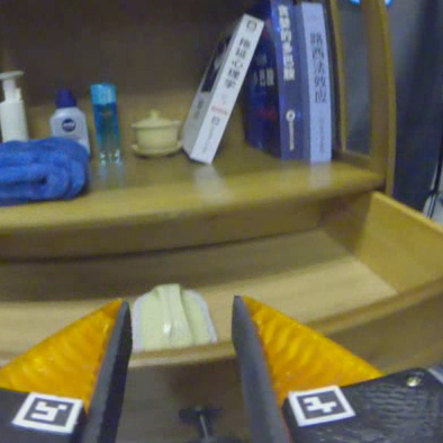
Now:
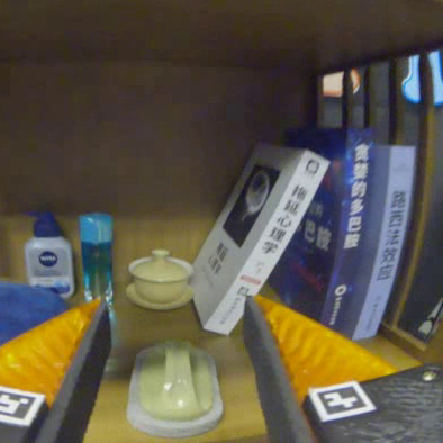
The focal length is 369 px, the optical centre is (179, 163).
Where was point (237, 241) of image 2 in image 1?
[208, 90]
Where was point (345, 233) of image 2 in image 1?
[283, 67]
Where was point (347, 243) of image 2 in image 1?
[286, 75]
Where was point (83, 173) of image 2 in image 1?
[91, 65]
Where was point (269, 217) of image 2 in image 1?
[225, 62]
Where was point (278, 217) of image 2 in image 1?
[232, 61]
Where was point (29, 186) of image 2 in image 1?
[51, 80]
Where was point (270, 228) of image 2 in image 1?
[227, 69]
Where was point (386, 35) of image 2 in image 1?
out of view
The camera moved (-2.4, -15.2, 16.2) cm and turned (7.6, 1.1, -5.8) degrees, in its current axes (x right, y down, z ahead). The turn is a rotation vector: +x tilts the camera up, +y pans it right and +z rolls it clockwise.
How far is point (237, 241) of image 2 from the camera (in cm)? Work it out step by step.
Match in image 1: (208, 90)
Lens distortion: too large to triangulate
Estimated depth ~ 41.9 cm
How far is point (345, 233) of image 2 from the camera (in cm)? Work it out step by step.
Match in image 1: (283, 67)
Lens distortion: too large to triangulate
Estimated depth ~ 34.5 cm
